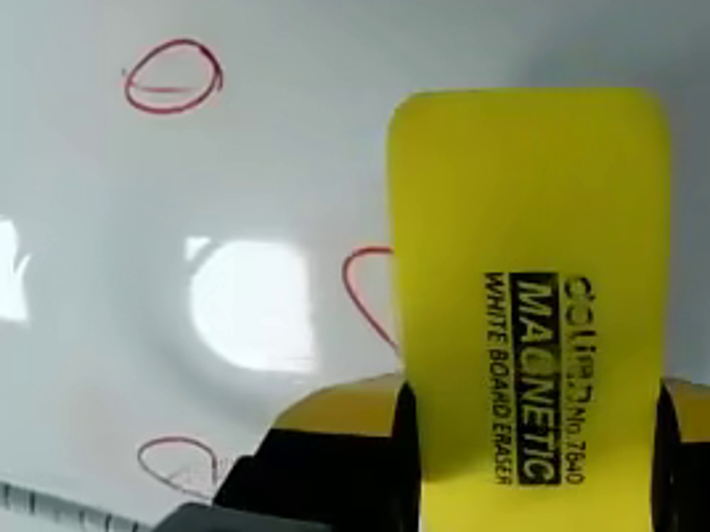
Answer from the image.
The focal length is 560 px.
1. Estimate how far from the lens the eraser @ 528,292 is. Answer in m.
about 0.086 metres
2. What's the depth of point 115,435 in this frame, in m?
about 0.219 metres
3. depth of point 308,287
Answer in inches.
about 6.8 inches
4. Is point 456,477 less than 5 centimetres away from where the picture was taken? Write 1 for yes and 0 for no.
0
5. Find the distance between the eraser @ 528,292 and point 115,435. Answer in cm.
about 20.2 centimetres
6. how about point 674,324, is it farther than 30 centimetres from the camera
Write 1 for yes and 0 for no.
0
